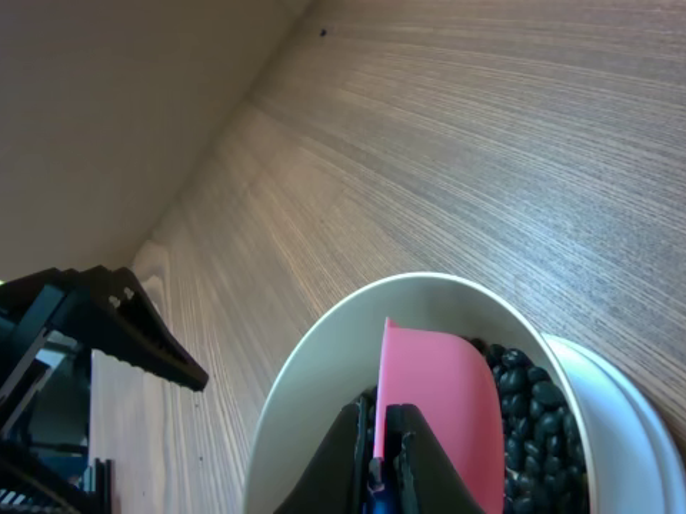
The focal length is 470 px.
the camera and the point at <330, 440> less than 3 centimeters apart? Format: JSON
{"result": false}
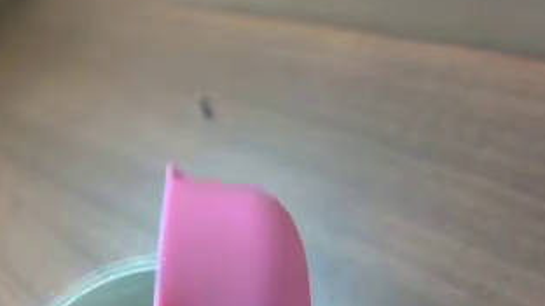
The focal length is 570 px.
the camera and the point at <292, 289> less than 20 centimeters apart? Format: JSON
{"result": true}
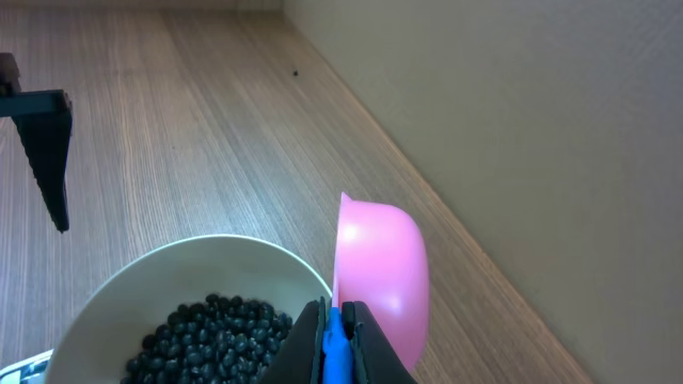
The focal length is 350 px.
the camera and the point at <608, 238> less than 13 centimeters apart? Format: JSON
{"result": false}
